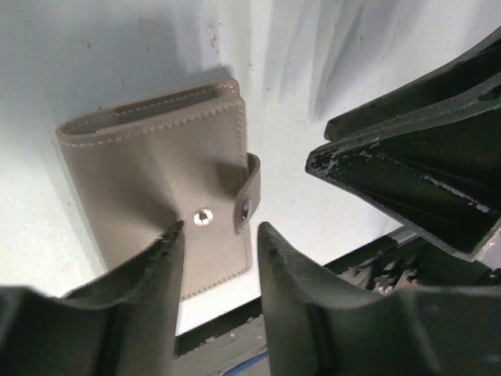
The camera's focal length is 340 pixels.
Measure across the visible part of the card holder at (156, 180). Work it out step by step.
Actual size ≈ 8.7 cm
Edge pixels: (89, 224), (255, 163)
Size in pixels = √((255 - 89)² + (224 - 163)²) = 177 px
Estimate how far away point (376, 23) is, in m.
0.19
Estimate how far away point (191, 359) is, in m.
0.25
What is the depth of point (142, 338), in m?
0.07
